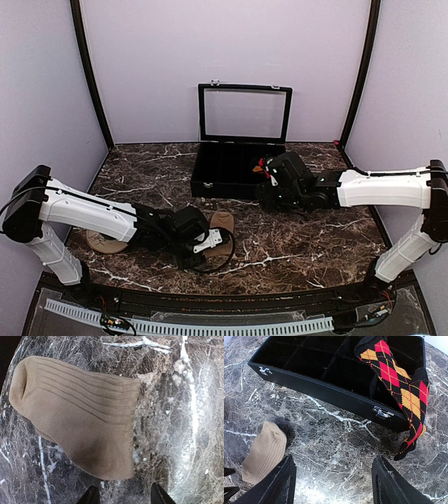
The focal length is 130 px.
To get the tool pointing straight at the tan-brown sock at pixel x=78, y=415, which way do I go and by how much?
a) left: 4.3 cm; up: 3.8 cm b) right: 4.3 cm; up: 3.8 cm c) right: 4.3 cm; down: 3.8 cm d) left: 4.3 cm; down: 3.8 cm
Answer: a
How far in front of the end effector tip, along its axis, is the tan-brown sock at pixel x=78, y=415?
a) 9.9 cm b) 19.0 cm c) 5.2 cm
Answer: c
